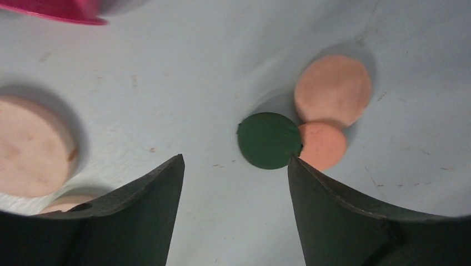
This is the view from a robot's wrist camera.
Question: the dark-green round, width
Reply in plain English.
Answer: The physical width of the dark-green round comes out to 0.049 m.

Question: Along the viewing direction, how far away is the dark-green round? Reply in plain English.
Answer: The camera is separated from the dark-green round by 0.188 m.

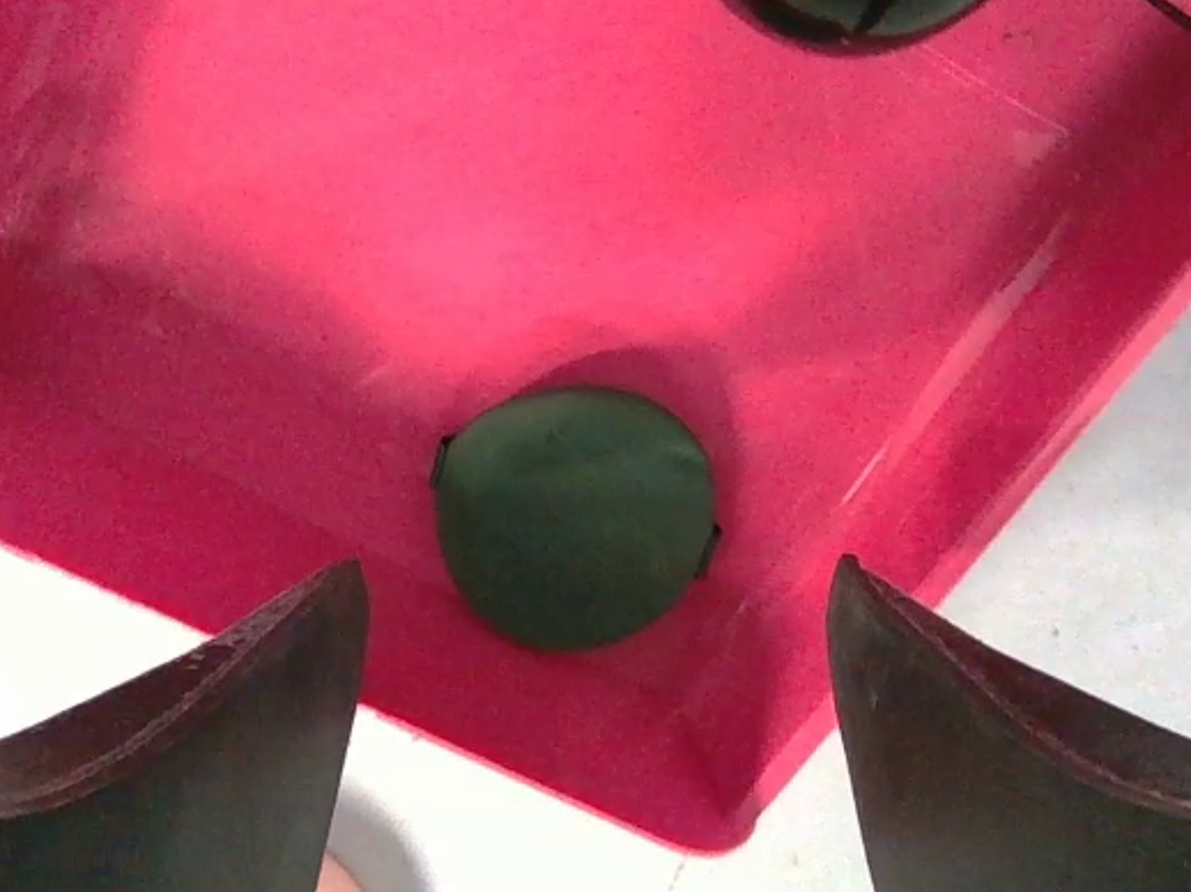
Question: the glossy dark round @ column 571, row 481, width
Reply in plain English.
Answer: The physical width of the glossy dark round @ column 571, row 481 comes out to 0.050 m.

Question: Along the viewing direction, how far away is the glossy dark round @ column 571, row 481? Reply in plain English.
Answer: The camera is separated from the glossy dark round @ column 571, row 481 by 0.176 m.

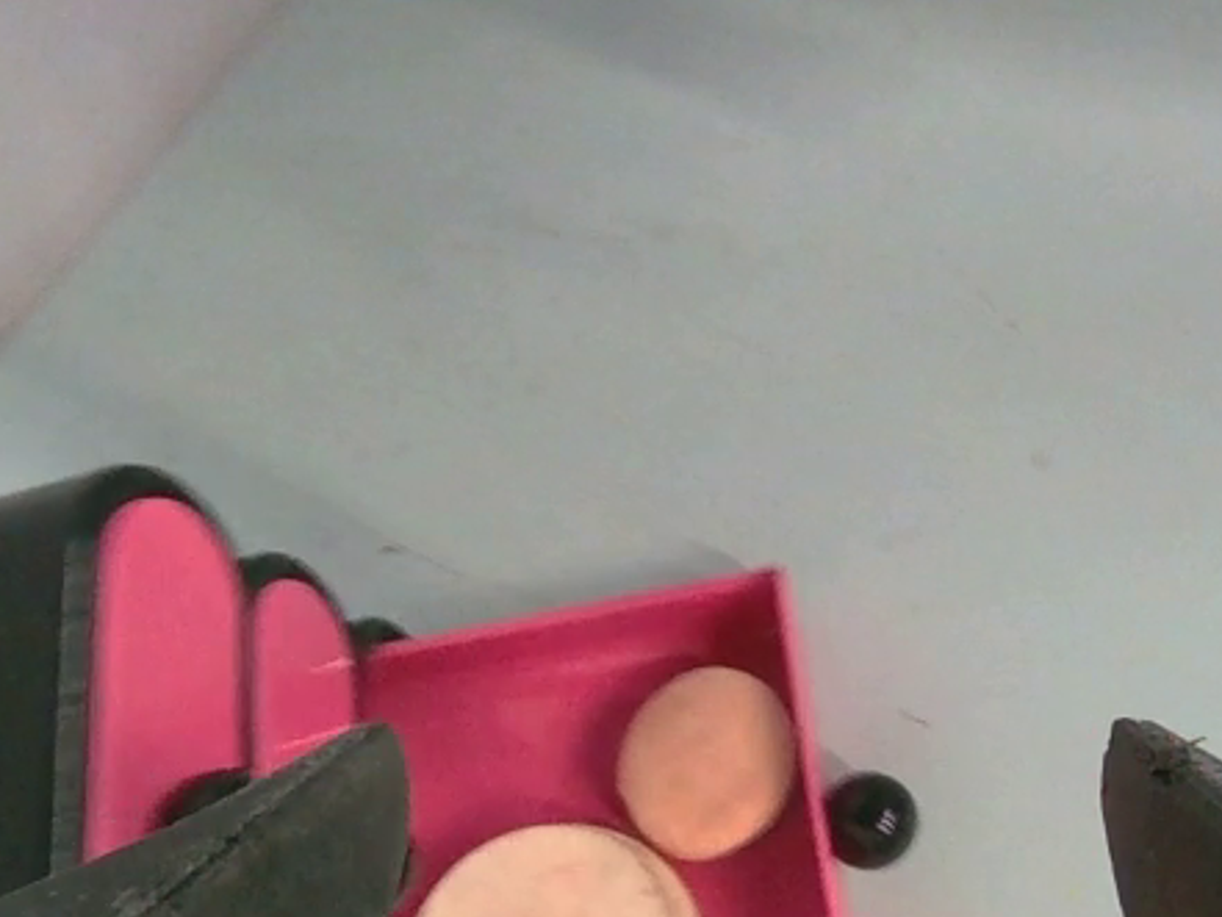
Question: Along the viewing direction, how far away is the glossy dark round @ column 868, row 807? Reply in plain English.
Answer: The camera is separated from the glossy dark round @ column 868, row 807 by 0.365 m.

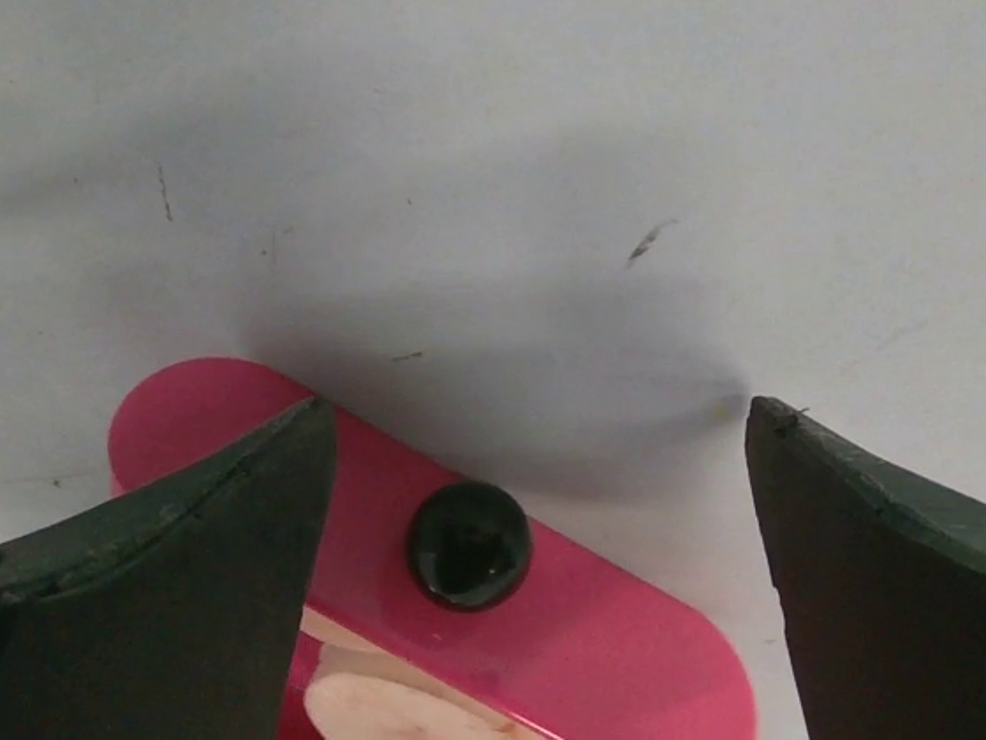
Question: Along the viewing direction, how far away is the glossy dark round? Reply in plain English.
Answer: The camera is separated from the glossy dark round by 0.172 m.

